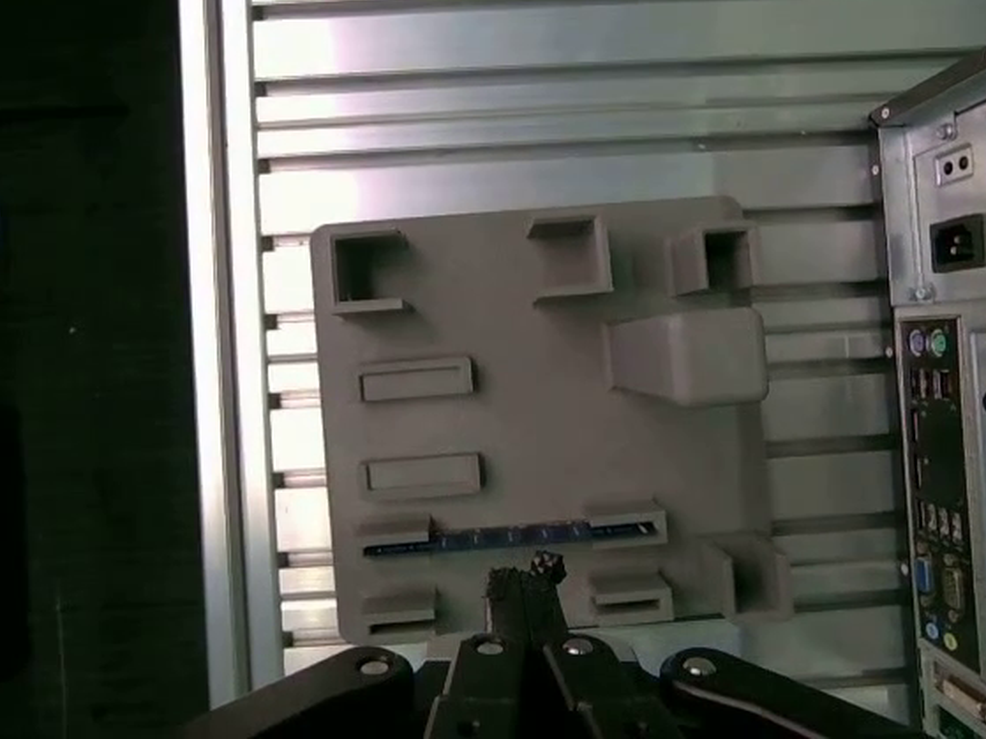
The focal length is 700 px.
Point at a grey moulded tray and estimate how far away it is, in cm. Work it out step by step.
Location: (544, 378)
Opposite edges: (326, 438), (758, 407)
Size in pixels = √((758 − 326)² + (438 − 407)²) = 433 px
Physical size ≈ 21.5 cm
Distance from the camera = focal length × physical size ÷ size in pixels = 700 × 21.5 ÷ 433 = 34.8 cm
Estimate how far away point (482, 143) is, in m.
0.357
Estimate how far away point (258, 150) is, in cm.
35.6
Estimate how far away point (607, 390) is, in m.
0.345
